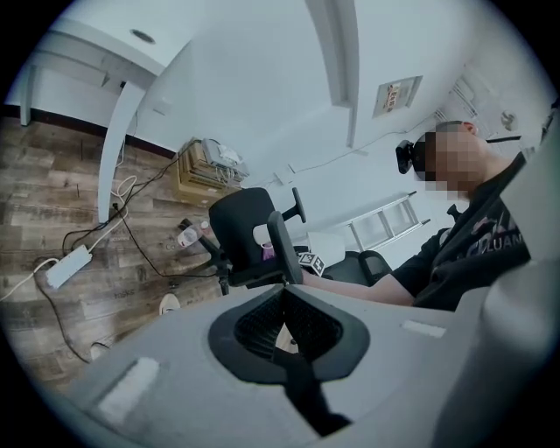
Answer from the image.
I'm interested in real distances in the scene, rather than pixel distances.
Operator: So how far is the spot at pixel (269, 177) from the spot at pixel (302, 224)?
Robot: 0.72 m
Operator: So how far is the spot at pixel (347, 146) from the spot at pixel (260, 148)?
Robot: 1.12 m
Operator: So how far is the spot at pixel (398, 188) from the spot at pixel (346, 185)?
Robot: 0.68 m
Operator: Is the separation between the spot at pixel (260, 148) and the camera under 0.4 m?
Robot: nope
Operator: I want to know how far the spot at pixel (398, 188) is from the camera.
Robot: 1.30 m
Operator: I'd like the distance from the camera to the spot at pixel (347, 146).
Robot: 1.45 m
